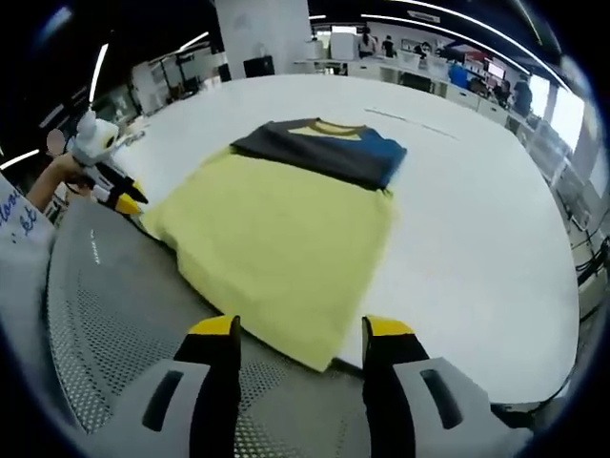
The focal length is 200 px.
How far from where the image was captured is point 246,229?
25.2 cm

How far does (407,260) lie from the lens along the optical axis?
0.204 m

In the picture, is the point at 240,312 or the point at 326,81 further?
the point at 326,81

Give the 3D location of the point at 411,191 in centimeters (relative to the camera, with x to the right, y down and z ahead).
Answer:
(16.7, -5.9, 27.1)

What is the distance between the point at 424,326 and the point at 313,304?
0.383 ft

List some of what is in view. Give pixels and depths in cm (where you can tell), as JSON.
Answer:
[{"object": "broad white pillar", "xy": [259, 36]}, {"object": "grey perforated mesh panel", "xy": [105, 315]}, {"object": "wide white table", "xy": [477, 239]}, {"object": "dark monitor", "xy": [257, 66], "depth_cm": 199.3}]

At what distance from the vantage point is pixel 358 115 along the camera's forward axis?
0.466m

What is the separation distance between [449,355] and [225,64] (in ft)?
12.929

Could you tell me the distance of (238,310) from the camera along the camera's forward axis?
18.7cm

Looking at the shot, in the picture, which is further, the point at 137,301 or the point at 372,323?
the point at 137,301

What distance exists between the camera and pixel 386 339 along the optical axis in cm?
7.8

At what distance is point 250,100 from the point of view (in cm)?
67.6

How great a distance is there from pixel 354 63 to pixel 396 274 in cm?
249.8

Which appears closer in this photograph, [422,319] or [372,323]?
[372,323]

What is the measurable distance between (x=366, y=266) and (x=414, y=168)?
0.223m

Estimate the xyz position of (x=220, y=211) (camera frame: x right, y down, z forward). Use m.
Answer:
(-0.118, -0.027, 0.278)

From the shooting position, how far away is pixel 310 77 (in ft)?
2.956

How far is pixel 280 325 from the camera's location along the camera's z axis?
0.174m
